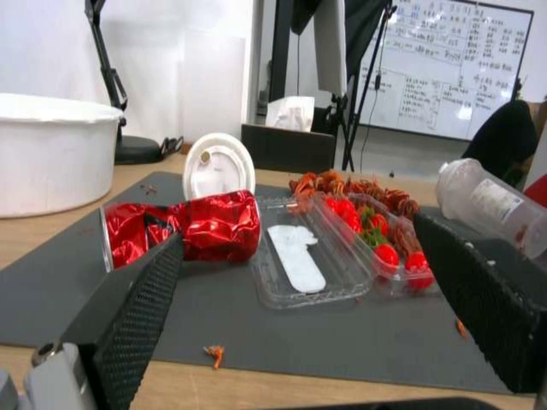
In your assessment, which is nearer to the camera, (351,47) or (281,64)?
(281,64)

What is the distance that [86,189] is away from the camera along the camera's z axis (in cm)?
35.8

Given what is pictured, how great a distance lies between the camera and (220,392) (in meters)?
0.16

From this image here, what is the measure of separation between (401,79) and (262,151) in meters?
2.22

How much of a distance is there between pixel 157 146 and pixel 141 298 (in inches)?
23.03

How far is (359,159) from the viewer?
2761 millimetres

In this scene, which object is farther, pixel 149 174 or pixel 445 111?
pixel 445 111

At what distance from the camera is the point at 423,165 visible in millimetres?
2795

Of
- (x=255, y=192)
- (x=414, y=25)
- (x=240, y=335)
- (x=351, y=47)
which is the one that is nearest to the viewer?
(x=240, y=335)

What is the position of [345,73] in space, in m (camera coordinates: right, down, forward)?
(0.319, -0.439, 1.211)

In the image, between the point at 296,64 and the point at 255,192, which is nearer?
the point at 255,192

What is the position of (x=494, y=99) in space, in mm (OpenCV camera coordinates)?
(2000, -722, 2460)

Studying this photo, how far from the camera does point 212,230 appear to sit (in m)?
0.24

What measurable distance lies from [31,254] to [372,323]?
12.16 inches

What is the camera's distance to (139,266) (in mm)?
88

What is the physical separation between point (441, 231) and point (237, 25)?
0.72 m

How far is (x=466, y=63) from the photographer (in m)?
2.38

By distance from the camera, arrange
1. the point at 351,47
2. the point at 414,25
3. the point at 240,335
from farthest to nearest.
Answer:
the point at 414,25 > the point at 351,47 > the point at 240,335

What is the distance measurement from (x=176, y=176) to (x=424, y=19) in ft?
8.45

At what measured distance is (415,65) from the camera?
2.38 meters

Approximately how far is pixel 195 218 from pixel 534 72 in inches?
133.28

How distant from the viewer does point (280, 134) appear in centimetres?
65.1

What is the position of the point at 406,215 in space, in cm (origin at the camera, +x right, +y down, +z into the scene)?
(21.4, 1.0, 44.1)
